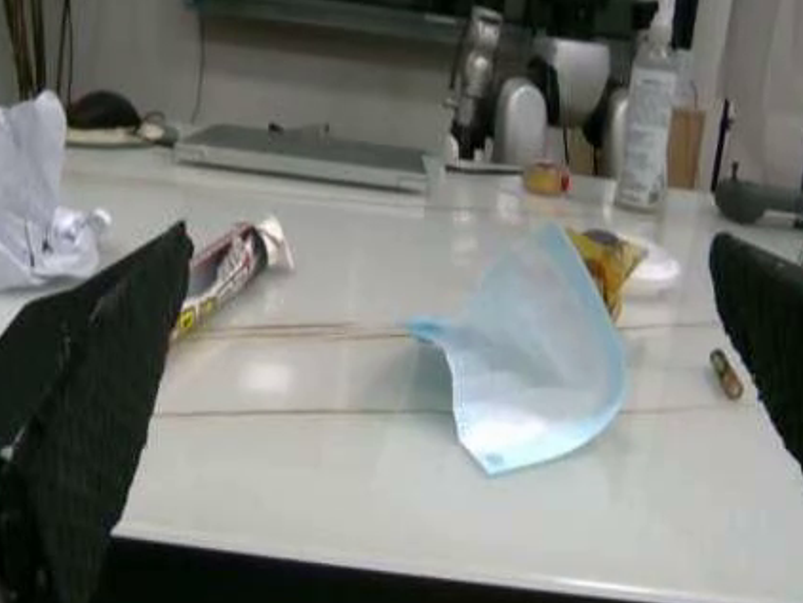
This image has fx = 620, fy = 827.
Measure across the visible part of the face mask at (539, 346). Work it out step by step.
Physical size ≈ 8.5 cm
Edge pixels: (451, 387), (610, 314)
Size in the image = √((610 - 451)² + (387 - 314)²) = 175 px
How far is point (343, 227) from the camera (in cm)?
60.2
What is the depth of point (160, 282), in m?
0.110
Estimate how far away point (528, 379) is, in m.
0.356
